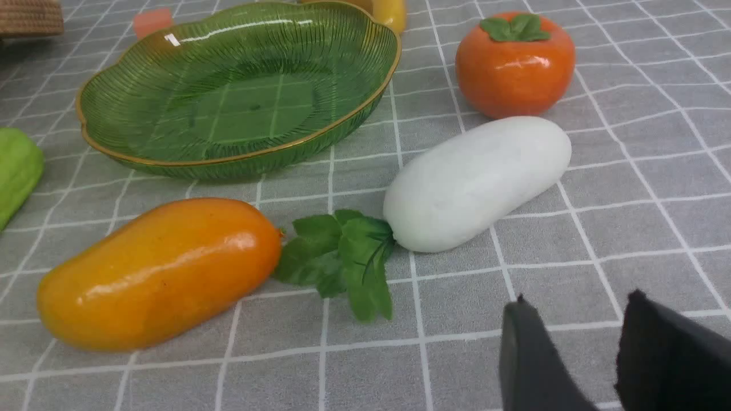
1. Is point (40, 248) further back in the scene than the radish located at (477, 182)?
yes
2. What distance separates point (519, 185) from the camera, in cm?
It's 28.0 cm away.
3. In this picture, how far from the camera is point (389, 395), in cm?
Somewhere near 23.2 cm.
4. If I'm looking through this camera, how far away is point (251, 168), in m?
Maybe 0.336 m.
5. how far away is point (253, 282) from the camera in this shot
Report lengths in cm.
That's 26.4 cm.
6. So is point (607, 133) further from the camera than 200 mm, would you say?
yes
